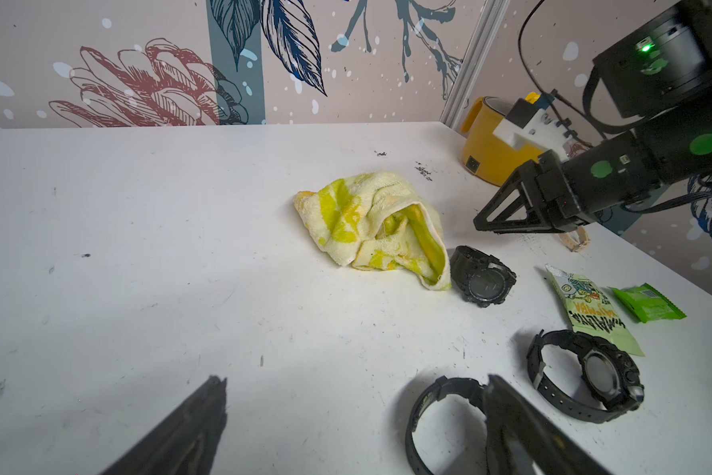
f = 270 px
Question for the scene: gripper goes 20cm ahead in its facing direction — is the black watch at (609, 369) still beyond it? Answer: no
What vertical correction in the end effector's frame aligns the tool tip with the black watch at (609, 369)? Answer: The TCP, moving up or down in the gripper frame to center on the black watch at (609, 369), needs to go 12.2cm down.
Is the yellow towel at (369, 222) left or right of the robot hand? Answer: My answer: right.
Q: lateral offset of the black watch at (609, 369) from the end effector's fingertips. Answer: 23.0cm to the right, more or less.
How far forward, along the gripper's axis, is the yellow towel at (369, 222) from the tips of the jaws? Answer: 22.9cm from the fingertips.
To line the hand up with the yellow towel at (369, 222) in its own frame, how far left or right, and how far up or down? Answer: It's 1.9cm to the right and 4.4cm down in the gripper's frame.
